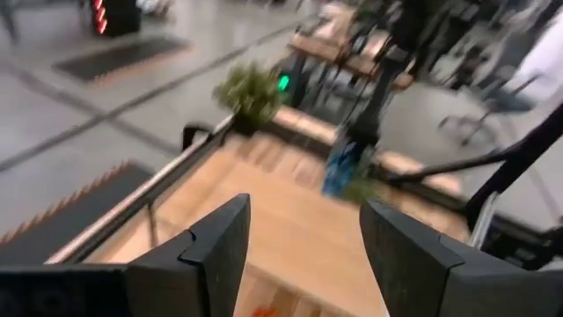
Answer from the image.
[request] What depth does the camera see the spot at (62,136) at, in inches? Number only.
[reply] 77.9
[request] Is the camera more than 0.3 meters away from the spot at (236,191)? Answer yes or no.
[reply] Yes
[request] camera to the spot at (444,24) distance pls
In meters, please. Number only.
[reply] 0.491
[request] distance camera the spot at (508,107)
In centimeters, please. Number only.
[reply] 278.4
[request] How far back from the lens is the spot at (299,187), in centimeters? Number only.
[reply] 52.8
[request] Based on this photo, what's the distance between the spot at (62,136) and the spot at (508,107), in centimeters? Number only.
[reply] 388.2
